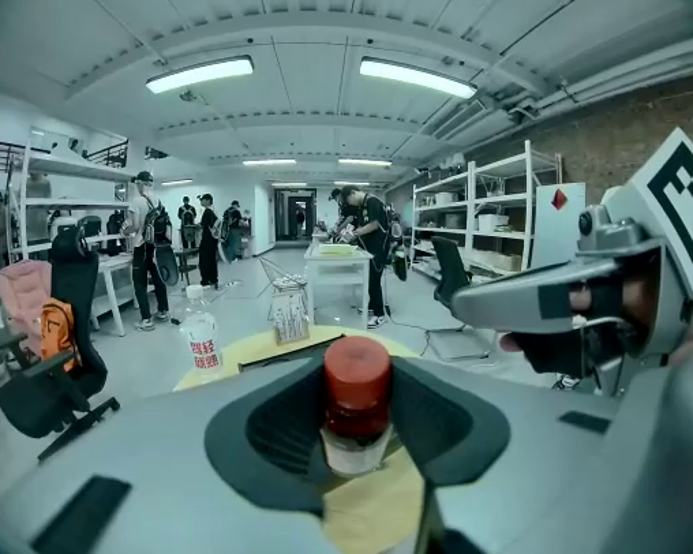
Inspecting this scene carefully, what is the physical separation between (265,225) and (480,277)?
500.0cm

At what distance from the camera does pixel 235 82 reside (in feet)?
5.803

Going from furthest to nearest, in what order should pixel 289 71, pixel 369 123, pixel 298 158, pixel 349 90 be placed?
pixel 298 158, pixel 369 123, pixel 349 90, pixel 289 71

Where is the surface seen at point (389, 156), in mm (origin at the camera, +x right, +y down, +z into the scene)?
(1070, -3039, 4599)

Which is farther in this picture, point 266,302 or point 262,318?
point 266,302

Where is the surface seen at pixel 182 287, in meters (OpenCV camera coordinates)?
(-2.779, 0.219, 3.002)

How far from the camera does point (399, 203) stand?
4.886m

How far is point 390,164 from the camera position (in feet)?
14.006

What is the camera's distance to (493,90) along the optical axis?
1.645 m

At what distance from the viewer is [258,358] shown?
1.667 feet

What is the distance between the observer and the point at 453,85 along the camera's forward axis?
54.51 inches

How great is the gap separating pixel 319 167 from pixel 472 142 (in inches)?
138.93

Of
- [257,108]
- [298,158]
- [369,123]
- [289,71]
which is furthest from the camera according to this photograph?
[298,158]

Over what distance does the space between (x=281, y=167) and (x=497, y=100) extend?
471.0 cm

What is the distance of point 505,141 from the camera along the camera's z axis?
7.329 ft

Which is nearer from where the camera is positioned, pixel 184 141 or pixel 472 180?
pixel 472 180

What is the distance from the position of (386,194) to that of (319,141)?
216.3cm

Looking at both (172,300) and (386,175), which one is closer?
(172,300)

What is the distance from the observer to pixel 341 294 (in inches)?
124.61

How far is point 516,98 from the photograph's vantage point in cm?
149.0

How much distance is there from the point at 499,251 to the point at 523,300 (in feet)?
11.155

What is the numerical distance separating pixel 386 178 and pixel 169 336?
5.287m

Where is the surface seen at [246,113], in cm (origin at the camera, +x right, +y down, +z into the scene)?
(-167.9, -262.0, 259.7)
